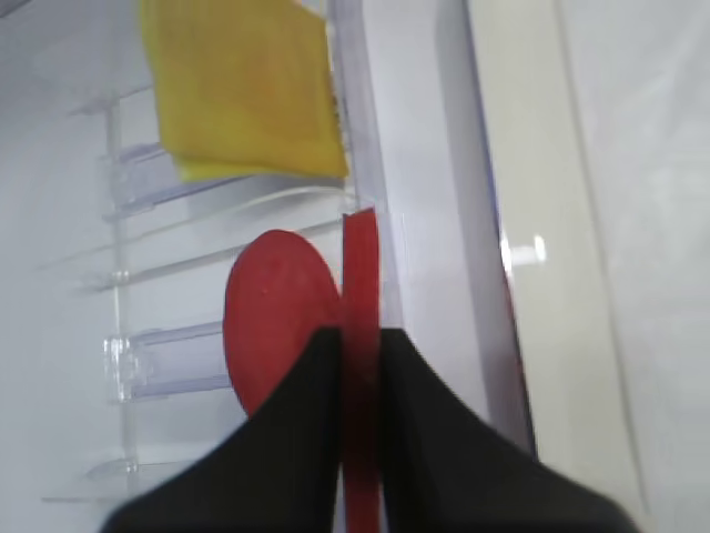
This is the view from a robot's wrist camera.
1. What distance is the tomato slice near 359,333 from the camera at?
Approx. 10.3 centimetres
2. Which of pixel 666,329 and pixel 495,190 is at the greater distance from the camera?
Pixel 495,190
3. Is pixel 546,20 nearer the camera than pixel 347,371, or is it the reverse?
Pixel 347,371
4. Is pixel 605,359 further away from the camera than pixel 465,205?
No
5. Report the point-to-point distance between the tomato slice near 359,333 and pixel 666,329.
Approx. 14.7 centimetres
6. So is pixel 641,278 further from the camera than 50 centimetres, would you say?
No
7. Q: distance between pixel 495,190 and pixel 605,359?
Approx. 7.8 centimetres
